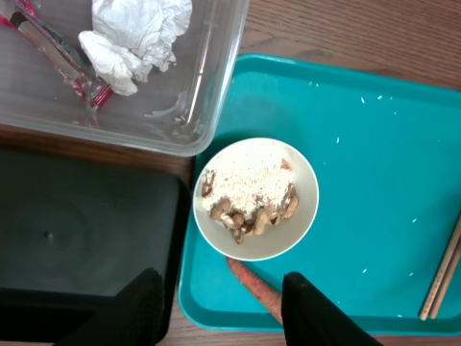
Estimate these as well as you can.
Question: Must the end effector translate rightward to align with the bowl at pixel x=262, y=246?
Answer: yes

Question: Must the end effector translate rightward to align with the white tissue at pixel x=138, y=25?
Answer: no

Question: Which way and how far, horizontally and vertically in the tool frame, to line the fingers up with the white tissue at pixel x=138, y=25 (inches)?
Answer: left: 2.7 in, up: 2.7 in

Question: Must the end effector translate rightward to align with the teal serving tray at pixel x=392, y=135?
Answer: yes

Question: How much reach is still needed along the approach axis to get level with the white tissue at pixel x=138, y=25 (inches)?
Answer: 8.1 in

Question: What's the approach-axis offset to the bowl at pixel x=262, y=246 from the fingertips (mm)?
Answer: 180 mm

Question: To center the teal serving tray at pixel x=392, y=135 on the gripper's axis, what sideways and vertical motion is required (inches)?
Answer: right: 7.4 in, down: 1.7 in

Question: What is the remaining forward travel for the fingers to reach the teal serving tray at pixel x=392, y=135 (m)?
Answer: 0.260 m

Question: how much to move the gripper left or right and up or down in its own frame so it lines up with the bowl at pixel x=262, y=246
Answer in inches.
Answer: right: 1.5 in, down: 5.2 in

